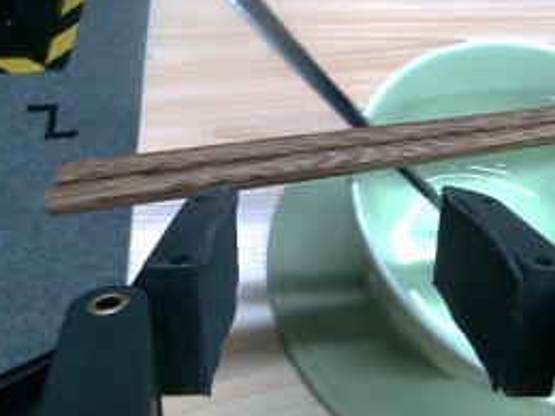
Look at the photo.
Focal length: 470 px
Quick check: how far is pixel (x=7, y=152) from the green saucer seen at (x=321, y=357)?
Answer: About 1115 millimetres
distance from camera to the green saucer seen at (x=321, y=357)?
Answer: About 220 millimetres
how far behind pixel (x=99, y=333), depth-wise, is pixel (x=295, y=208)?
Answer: About 207 millimetres
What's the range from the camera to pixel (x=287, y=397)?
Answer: About 210 millimetres
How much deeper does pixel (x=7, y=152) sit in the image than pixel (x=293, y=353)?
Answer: About 882 millimetres
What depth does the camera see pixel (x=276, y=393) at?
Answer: About 211 millimetres
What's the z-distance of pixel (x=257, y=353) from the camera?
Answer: About 221 millimetres
